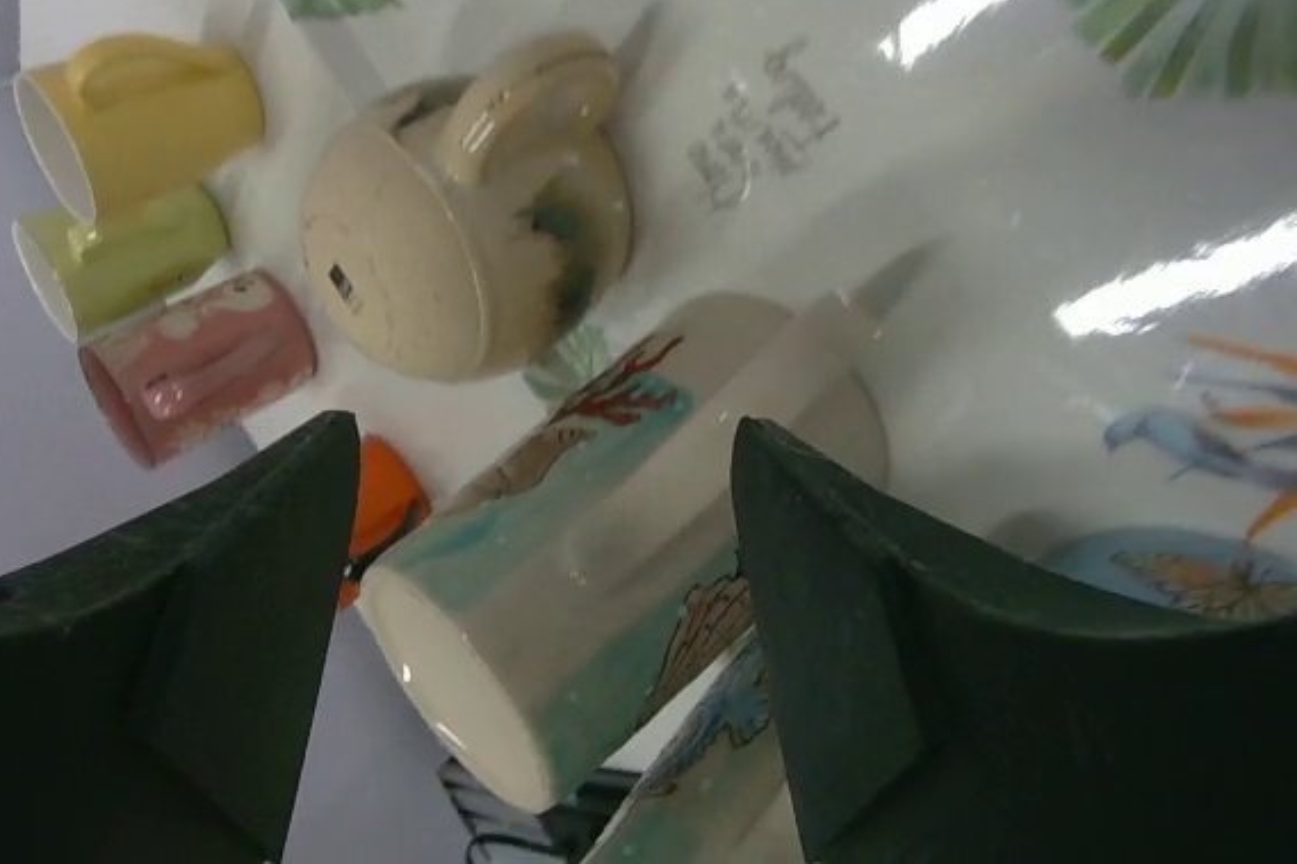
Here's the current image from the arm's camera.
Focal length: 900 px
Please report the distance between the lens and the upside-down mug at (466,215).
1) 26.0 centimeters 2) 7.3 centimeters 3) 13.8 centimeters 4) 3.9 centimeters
1)

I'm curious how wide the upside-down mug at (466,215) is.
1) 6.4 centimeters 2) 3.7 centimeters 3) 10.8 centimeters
3)

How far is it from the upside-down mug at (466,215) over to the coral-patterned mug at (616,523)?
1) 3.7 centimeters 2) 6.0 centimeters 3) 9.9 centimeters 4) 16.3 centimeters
3)

